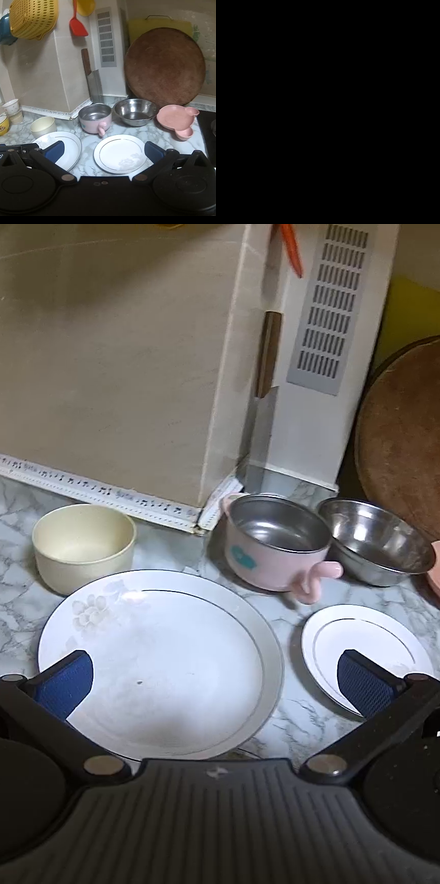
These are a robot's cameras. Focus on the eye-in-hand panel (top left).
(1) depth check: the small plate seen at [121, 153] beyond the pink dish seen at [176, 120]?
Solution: no
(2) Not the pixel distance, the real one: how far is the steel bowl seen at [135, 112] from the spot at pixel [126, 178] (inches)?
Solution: 20 inches
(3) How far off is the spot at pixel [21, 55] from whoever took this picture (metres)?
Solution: 0.44 metres
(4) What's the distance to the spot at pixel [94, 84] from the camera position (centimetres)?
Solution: 58 centimetres
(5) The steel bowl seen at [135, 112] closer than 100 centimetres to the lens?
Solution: yes
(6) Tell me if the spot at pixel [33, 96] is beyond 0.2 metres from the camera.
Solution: yes
